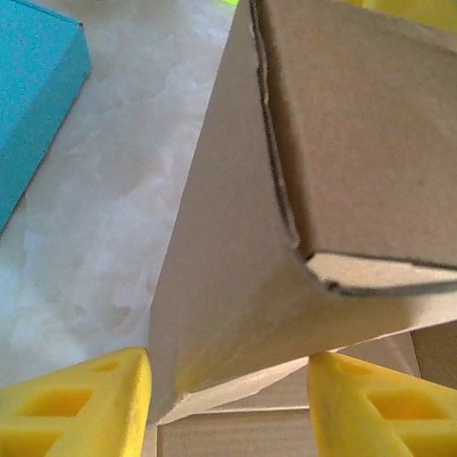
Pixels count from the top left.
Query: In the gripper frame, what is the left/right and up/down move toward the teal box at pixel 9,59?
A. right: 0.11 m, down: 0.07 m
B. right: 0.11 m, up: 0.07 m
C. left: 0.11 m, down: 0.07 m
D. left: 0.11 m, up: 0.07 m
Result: D. left: 0.11 m, up: 0.07 m
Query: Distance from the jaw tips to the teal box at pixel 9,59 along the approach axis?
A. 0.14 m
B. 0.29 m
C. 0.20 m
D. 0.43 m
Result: A. 0.14 m
